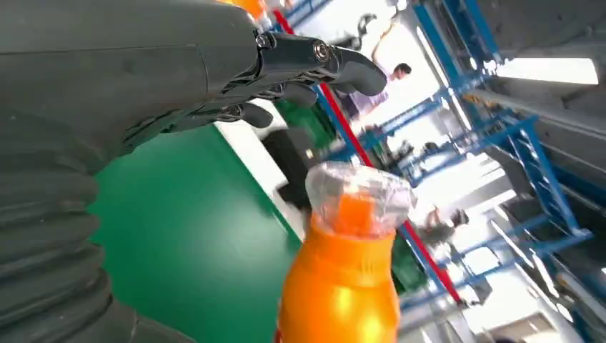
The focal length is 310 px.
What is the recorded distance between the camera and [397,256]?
8.146 ft

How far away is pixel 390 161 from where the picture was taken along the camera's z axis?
3399mm

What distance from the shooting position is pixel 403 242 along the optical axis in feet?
8.11

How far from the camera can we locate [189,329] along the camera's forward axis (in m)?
0.35
